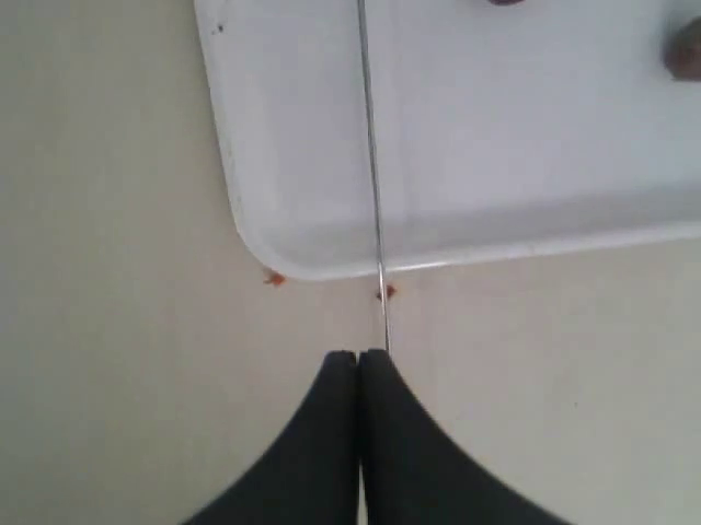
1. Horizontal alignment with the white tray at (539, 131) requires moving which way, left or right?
Right.
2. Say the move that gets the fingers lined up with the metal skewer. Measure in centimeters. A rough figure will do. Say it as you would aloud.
Right by one centimetre, then up by seven centimetres.
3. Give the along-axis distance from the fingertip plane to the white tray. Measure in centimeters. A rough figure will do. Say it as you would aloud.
Eleven centimetres.
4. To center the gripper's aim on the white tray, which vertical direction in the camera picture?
Up.
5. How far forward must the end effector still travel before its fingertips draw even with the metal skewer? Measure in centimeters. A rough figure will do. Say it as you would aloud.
Eleven centimetres.
